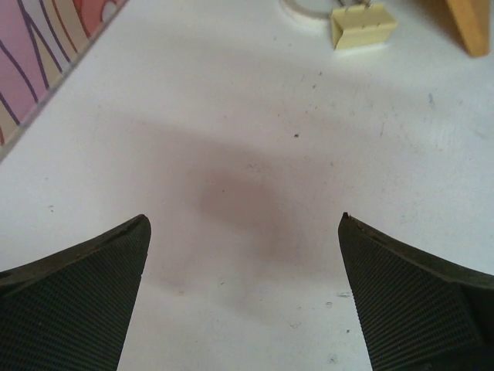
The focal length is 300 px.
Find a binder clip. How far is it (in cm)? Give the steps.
Pixel: (364, 23)
Edges: (331, 26), (392, 17)
Size in the image = sqrt((392 - 331)**2 + (26 - 17)**2) = 62 px
Physical size ~ 5.4 cm
Depth = focal length * physical size / size in the image = 300 * 5.4 / 62 = 26.1 cm
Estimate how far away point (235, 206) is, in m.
0.220
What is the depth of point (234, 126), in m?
0.247
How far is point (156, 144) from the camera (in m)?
0.240
